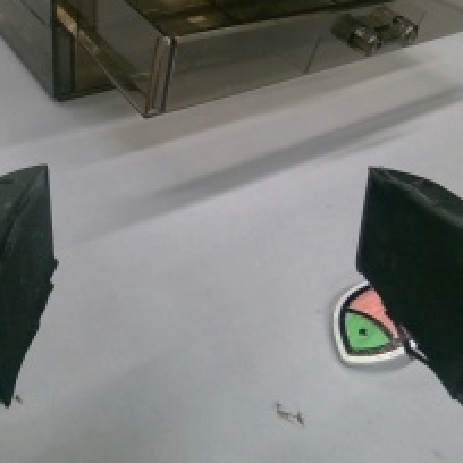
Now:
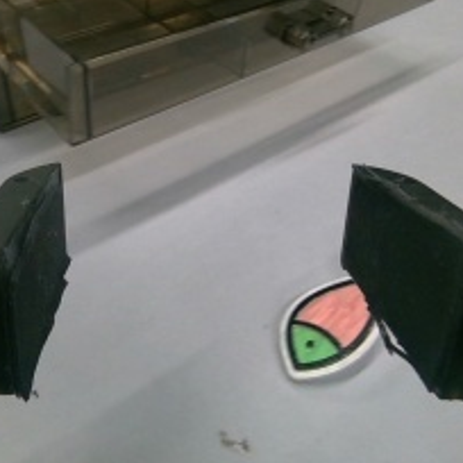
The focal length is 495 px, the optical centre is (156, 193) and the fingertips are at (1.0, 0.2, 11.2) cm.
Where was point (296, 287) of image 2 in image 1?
[349, 277]
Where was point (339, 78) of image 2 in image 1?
[387, 89]
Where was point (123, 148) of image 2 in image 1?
[179, 130]
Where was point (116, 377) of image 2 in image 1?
[173, 343]
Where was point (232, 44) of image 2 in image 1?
[299, 40]
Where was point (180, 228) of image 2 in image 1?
[233, 211]
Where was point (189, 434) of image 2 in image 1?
[246, 402]
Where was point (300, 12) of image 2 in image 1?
[368, 17]
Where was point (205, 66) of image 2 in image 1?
[271, 59]
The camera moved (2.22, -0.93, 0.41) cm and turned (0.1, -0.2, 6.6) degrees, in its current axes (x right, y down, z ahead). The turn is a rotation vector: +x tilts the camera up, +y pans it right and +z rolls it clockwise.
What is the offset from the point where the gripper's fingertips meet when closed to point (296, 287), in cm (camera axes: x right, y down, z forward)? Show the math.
Same point in image 1: (349, 277)
Lens distortion: small
Corrected for the turn = (349, 277) rotated by (-0.1, 0.2, -6.6) degrees = (359, 255)
Disparity in x = 359 - 296 = 63 px
Pixels from centre = 359 - 156 = 203 px
Depth = (focal length × move right - pixels from centre × move ahead) / disparity = (495 × 2.22 - 203 × 0.41) / 63 = (1098.9 - 83.23) / 63 = 1015.67 / 63 = 16.1 cm
Right of the camera = (x - centre x) × depth / focal length = (296 - 156) × 16.1 / 495 = 4.6 cm
Down from the camera = (y - centre y) × depth / focal length = (287 - 193) × 16.1 / 495 = 3.1 cm
Offset = (right, down, depth) - fingertips = (4.6, 3.1, 16.1) - (1.0, 0.2, 11.2) = (3.6, 2.9, 4.9) cm
Between the fingers? no
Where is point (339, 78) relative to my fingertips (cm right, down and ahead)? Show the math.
Same point in image 1: (387, 89)
Lens distortion: small
Corrected for the turn = (387, 89) rotated by (-0.1, 0.2, -6.6) degrees = (376, 64)
Disparity in x = 376 - 339 = 37 px
Pixels from centre = 376 - 156 = 220 px
Depth = (focal length × move right - pixels from centre × move ahead) / disparity = (495 × 2.22 - 220 × 0.41) / 37 = (1098.9 - 90.2) / 37 = 1008.7 / 37 = 27.3 cm
Right of the camera = (x - centre x) × depth / focal length = (339 - 156) × 27.3 / 495 = 10.1 cm
Down from the camera = (y - centre y) × depth / focal length = (78 - 193) × 27.3 / 495 = -6.3 cm
Offset = (right, down, depth) - fingertips = (10.1, -6.3, 27.3) - (1.0, 0.2, 11.2) = (9.1, -6.5, 16.1) cm
Between the fingers? no
